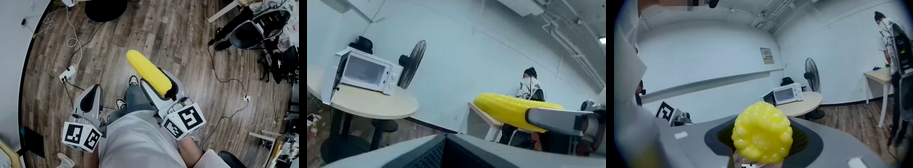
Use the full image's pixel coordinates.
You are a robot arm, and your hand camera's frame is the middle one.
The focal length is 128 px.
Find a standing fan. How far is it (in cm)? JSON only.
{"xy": [412, 62], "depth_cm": 179.5}
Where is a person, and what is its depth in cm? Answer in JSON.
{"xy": [531, 86], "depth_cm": 127.5}
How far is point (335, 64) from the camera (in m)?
0.469
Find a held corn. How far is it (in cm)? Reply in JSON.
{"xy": [515, 108], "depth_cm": 18.3}
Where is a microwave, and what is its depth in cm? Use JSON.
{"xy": [367, 71], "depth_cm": 99.9}
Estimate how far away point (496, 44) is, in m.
2.475
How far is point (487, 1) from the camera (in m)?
2.391
